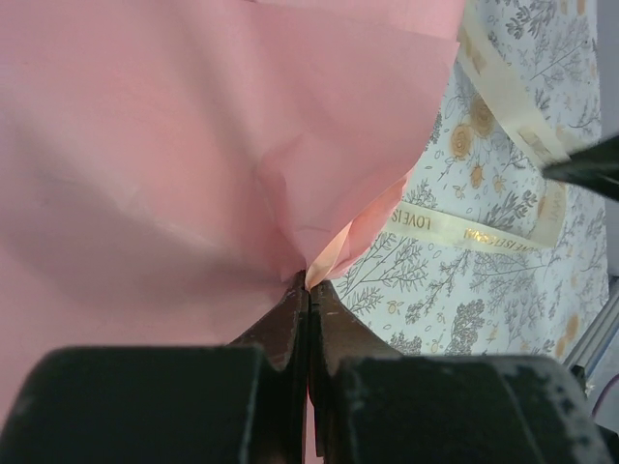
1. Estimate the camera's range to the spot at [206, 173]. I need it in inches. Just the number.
7.5
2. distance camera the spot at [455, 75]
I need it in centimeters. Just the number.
30.6
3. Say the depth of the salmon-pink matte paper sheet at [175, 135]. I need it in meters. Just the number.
0.180
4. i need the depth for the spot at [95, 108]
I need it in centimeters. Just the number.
16.2
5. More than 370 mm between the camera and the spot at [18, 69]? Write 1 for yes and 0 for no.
0
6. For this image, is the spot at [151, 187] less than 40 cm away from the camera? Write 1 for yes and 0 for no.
1
